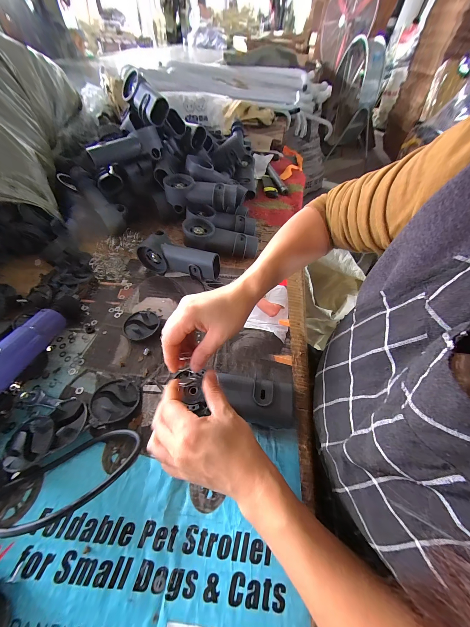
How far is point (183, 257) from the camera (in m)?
0.408
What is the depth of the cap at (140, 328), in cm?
36.9
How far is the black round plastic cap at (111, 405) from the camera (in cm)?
29.5
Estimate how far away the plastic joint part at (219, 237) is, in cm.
48.3
